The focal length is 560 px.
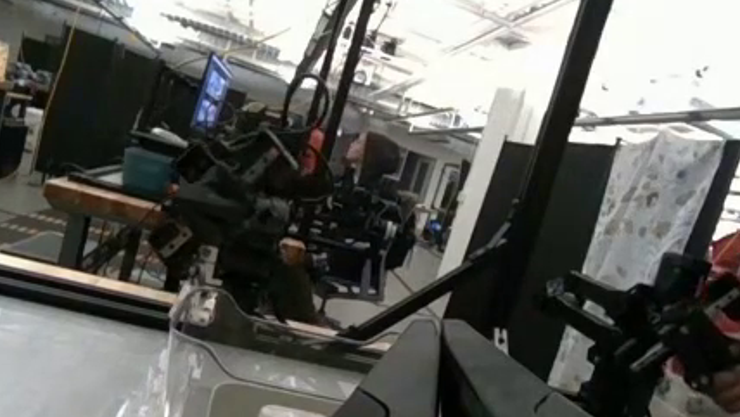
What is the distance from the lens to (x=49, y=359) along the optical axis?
1.865 ft

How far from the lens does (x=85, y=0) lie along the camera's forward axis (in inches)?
192.01

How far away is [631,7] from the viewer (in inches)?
148.61

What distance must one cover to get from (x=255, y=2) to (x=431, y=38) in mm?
1534

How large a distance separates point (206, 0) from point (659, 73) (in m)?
3.83

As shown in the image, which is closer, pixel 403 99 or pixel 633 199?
pixel 633 199

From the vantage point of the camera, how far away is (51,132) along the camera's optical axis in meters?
4.79

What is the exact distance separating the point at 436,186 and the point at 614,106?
5.338 feet

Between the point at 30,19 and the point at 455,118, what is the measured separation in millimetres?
3637

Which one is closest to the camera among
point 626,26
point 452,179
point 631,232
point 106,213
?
point 106,213

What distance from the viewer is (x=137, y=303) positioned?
2.536 feet

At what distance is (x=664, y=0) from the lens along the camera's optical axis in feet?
11.47

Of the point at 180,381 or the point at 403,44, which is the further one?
the point at 403,44

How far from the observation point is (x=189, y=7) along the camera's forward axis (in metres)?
4.94

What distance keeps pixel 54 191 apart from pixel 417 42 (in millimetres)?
3789

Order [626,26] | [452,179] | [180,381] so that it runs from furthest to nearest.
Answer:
[452,179]
[626,26]
[180,381]

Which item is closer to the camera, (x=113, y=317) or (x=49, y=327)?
(x=49, y=327)

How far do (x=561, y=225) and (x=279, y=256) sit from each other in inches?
111.67

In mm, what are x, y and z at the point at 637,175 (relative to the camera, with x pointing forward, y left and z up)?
(3066, -1483, 180)

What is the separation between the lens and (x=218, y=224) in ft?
1.94

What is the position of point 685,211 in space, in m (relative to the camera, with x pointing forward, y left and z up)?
(2.563, -1.479, -0.017)

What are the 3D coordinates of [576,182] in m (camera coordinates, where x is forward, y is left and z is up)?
(3.349, -1.247, 0.153)

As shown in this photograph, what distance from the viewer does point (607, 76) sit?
4.81m
